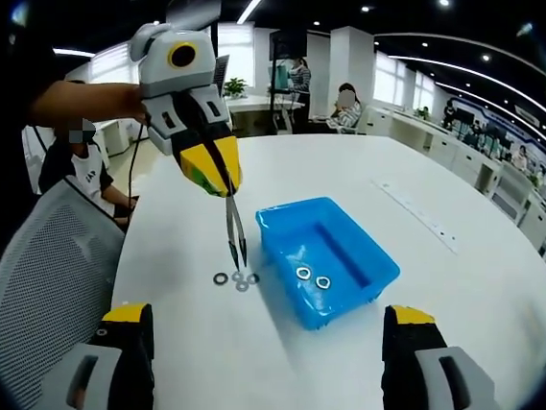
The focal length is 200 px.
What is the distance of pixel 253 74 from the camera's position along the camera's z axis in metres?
3.554

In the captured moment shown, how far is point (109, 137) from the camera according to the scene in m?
2.761

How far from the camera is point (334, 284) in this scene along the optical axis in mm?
235

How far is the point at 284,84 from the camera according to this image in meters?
1.647

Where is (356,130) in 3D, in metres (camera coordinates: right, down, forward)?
(0.937, -0.855, 2.043)

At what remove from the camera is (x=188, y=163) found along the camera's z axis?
146 mm

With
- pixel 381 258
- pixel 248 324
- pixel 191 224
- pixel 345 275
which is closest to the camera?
pixel 248 324

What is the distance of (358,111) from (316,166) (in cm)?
182.7

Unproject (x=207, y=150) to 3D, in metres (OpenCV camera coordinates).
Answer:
(-0.056, -0.048, 0.165)

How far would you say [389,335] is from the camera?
7.1cm

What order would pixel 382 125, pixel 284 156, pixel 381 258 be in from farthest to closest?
pixel 382 125 → pixel 284 156 → pixel 381 258

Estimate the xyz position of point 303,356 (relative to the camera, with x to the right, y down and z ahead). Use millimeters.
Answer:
(32, 151, 160)

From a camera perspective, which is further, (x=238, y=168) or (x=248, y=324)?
(x=248, y=324)

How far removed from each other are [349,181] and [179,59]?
1.465 ft

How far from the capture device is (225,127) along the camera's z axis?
6.78 inches

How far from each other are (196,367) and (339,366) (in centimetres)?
14.4

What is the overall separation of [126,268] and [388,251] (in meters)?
0.413

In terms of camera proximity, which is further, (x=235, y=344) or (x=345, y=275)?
(x=345, y=275)

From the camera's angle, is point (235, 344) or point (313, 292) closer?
point (235, 344)

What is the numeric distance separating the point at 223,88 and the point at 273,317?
861mm

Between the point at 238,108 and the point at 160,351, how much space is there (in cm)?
221.5

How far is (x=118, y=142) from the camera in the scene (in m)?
2.907

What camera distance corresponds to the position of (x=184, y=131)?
0.507 ft
